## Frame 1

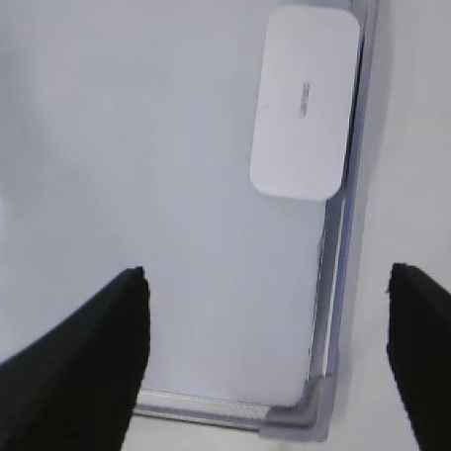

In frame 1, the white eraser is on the right.
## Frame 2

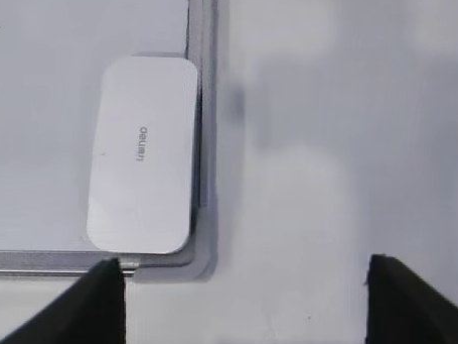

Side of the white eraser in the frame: left.
